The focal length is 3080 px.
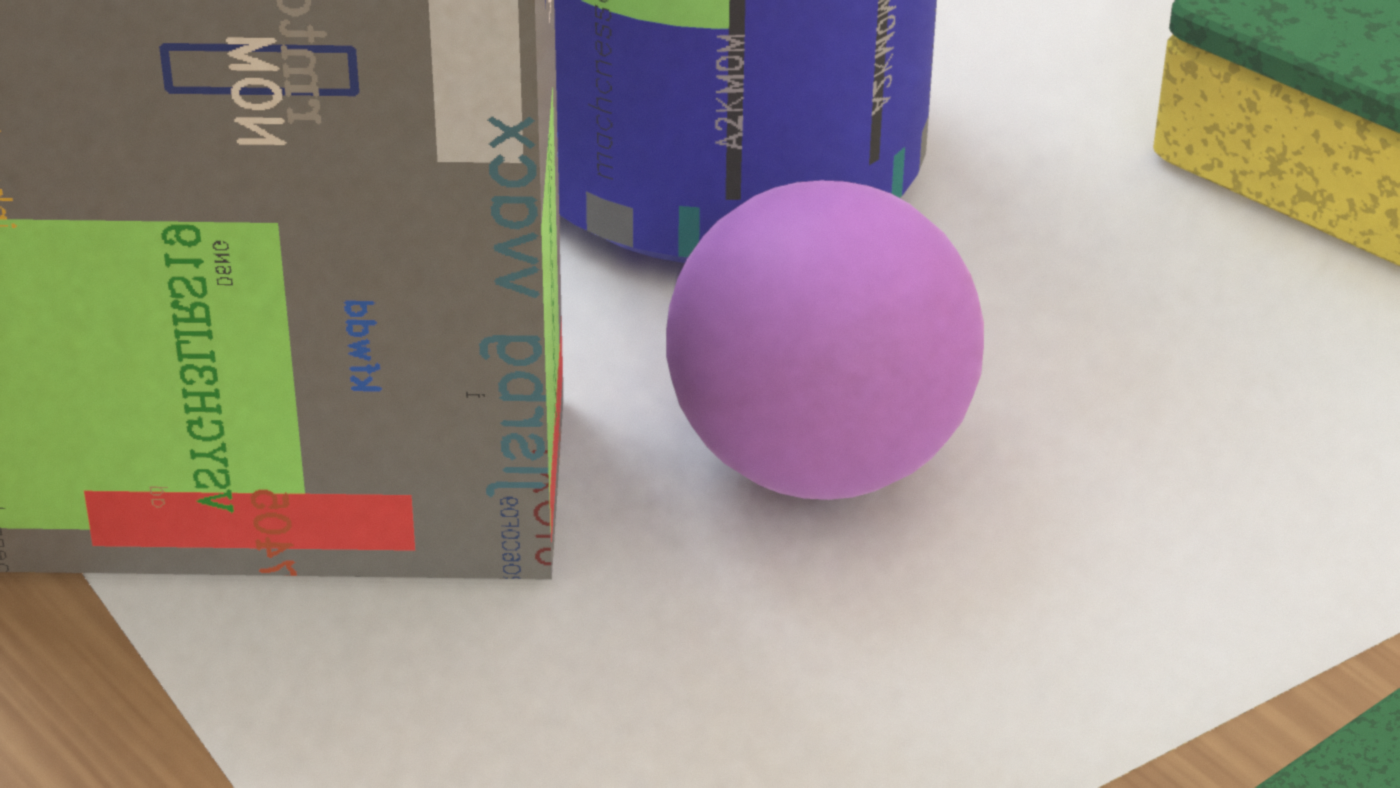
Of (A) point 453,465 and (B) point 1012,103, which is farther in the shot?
(B) point 1012,103

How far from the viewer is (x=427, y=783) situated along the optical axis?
40.6cm

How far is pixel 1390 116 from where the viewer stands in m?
0.474

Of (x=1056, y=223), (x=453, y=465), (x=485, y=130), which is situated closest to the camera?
(x=485, y=130)

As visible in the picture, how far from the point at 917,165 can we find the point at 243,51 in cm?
15.1

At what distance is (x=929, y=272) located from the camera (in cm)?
42.4

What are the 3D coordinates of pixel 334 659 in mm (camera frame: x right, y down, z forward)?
(-50, 36, 423)

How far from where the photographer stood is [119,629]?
42.7 cm

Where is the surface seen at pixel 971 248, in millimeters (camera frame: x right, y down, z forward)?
(43, -23, 493)

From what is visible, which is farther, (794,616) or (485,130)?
(794,616)

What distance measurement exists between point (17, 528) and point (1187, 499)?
6.58 inches

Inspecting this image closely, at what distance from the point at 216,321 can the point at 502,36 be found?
0.060m

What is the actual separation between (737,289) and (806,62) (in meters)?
0.052

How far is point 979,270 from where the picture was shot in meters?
0.489

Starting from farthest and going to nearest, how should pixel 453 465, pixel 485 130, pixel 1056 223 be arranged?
pixel 1056 223 → pixel 453 465 → pixel 485 130

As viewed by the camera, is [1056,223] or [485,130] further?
[1056,223]

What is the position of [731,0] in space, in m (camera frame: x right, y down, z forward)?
(0.005, -0.057, 0.449)

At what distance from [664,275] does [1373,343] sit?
111 mm

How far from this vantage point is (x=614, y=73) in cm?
46.3

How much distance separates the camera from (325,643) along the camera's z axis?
42.5 centimetres

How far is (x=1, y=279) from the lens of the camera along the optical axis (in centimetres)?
39.9

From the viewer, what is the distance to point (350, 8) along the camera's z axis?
0.371 metres

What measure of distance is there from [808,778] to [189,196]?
111 mm
